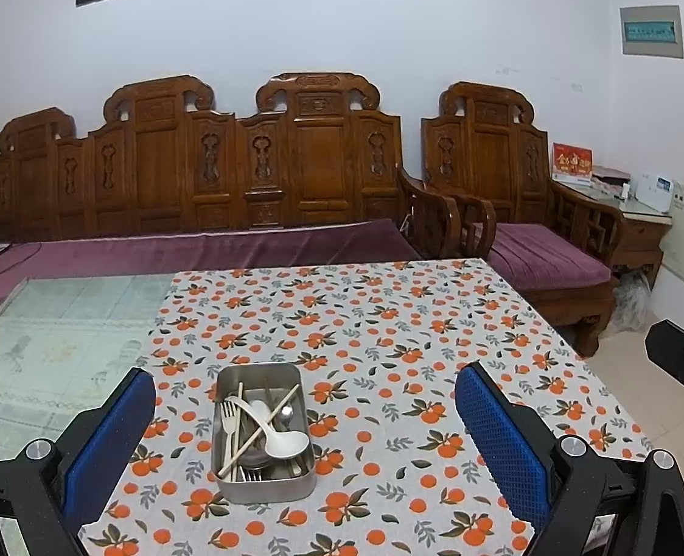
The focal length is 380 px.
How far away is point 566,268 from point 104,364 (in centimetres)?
141.0

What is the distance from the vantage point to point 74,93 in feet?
4.117

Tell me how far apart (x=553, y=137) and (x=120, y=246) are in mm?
2122

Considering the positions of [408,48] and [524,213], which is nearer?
[408,48]

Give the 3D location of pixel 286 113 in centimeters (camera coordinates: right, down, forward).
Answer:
(-22.4, -68.8, 144.8)

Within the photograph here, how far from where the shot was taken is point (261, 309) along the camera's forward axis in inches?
30.66

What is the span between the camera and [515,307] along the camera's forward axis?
808mm

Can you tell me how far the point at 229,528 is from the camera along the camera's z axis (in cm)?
35.0

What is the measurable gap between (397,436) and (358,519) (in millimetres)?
143

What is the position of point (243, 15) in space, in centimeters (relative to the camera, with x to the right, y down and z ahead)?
(-39.5, -111.4, 126.3)

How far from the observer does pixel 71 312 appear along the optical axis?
0.717 m

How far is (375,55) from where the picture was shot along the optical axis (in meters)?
1.418

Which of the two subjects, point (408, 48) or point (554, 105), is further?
point (554, 105)

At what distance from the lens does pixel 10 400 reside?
0.449 meters

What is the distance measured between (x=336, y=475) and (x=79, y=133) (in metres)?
1.782

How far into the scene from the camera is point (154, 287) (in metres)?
0.838

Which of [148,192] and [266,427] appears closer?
[266,427]
